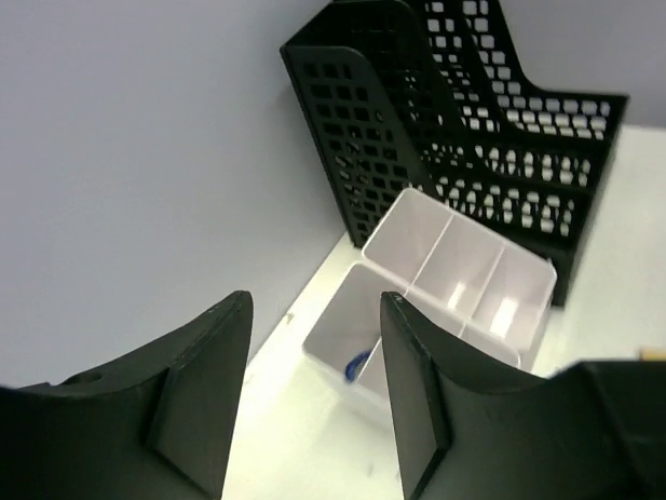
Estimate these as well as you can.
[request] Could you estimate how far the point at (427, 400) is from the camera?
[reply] About 7.1 cm.
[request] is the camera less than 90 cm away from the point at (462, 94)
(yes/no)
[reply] Yes.
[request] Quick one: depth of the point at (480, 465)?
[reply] About 5.5 cm.
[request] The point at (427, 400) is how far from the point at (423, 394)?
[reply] About 0.4 cm.
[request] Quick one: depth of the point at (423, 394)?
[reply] About 7.5 cm.
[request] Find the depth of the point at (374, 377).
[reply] About 33.1 cm.
